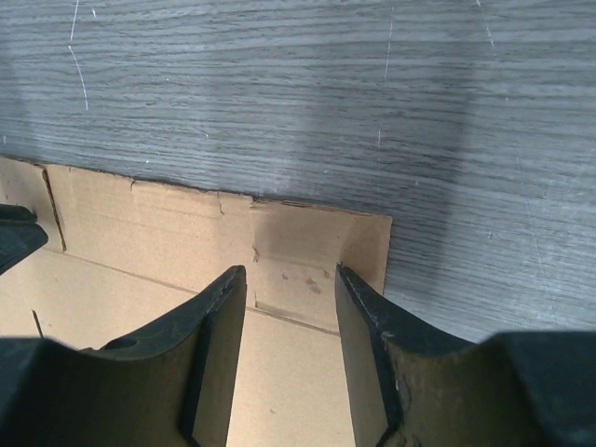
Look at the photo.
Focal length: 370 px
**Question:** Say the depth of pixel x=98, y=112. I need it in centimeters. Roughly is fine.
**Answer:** 18 centimeters

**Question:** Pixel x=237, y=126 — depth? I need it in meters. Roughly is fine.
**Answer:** 0.15 meters

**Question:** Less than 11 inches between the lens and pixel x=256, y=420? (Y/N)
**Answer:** Y

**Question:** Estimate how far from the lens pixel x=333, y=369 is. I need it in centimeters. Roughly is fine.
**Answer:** 17 centimeters

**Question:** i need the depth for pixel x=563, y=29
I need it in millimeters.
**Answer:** 98 millimeters

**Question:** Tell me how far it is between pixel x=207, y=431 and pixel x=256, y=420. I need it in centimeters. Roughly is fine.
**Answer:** 14 centimeters

